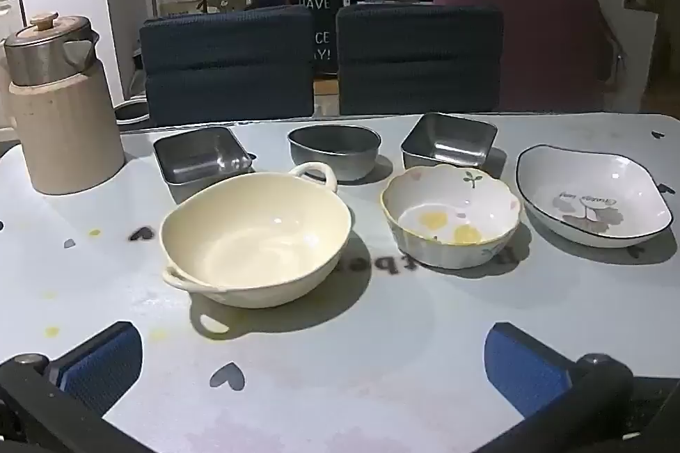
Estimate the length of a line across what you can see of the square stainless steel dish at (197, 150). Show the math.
Actual span ~ 11.3 cm
Edges: (161, 174), (238, 141)
Span in the image = sqrt((238 - 161)**2 + (174 - 141)**2) = 84 px
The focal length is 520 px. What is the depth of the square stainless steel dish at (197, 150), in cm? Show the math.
Distance from the camera = focal length * actual span / span in the image = 520 * 11.3 / 84 = 70.0 cm
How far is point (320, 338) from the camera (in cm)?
43.7
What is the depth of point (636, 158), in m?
0.678
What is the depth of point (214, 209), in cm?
54.1
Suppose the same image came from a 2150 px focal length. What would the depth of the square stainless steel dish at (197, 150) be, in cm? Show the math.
Distance from the camera = focal length * actual span / span in the image = 2150 * 11.3 / 84 = 289.2 cm
